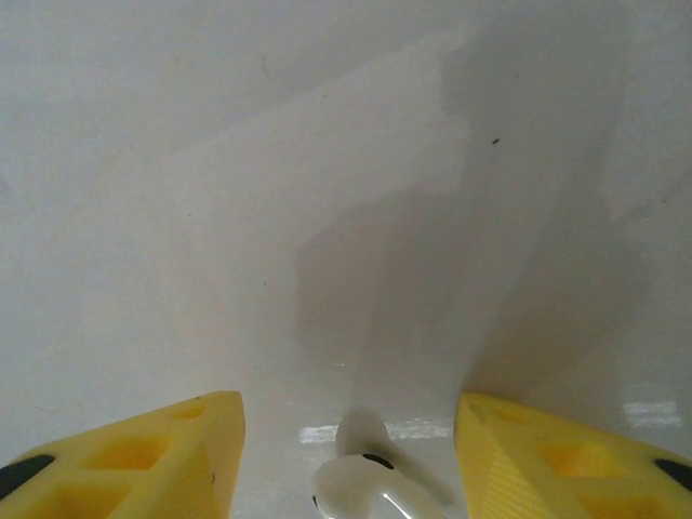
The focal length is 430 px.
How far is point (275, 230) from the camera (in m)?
0.09
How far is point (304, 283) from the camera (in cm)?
9.4
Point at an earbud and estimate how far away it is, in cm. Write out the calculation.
Location: (347, 483)
Edges: (313, 486), (418, 486)
Span in the image = 418 - 313 = 105 px
Real span ≈ 2.5 cm
Distance from the camera = focal length × real span / span in the image = 430 × 2.5 / 105 = 10.2 cm
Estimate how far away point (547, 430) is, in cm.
7.2
